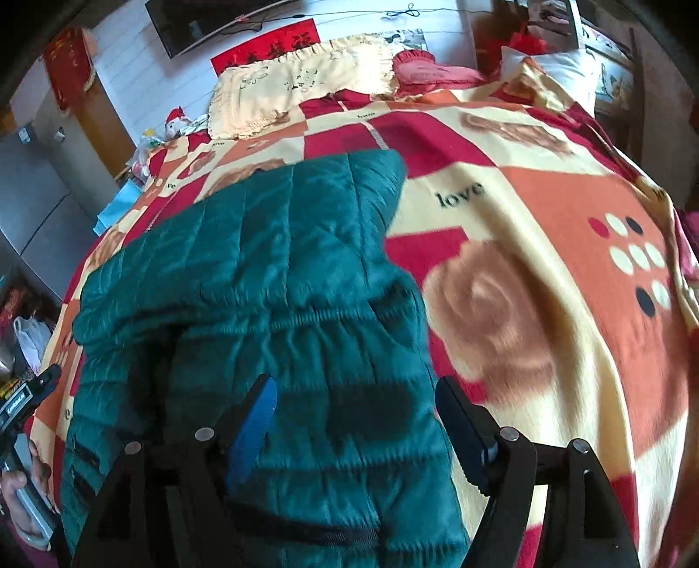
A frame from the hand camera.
the surface at (x=329, y=425) z distance from camera: 0.138 m.
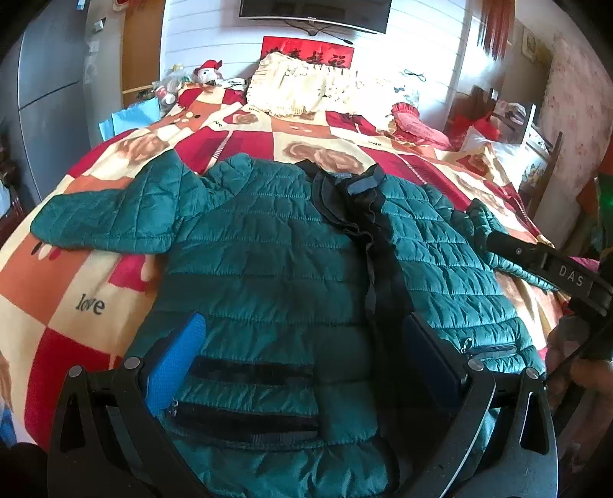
the surface at (x=416, y=425) z distance from camera: 0.124 m.
